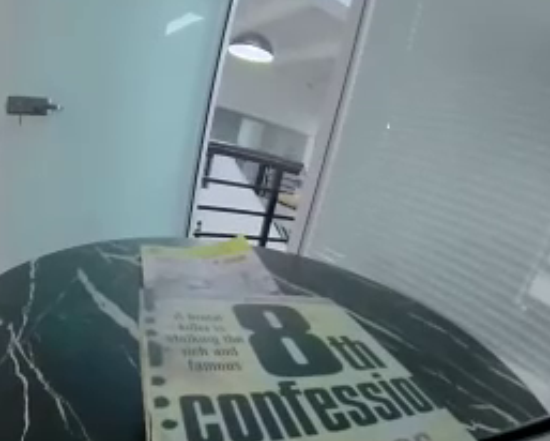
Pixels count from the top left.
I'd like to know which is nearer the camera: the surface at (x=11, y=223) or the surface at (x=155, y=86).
the surface at (x=11, y=223)
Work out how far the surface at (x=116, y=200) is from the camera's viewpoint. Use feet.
roughly 5.4 ft
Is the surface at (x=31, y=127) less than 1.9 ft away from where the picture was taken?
no
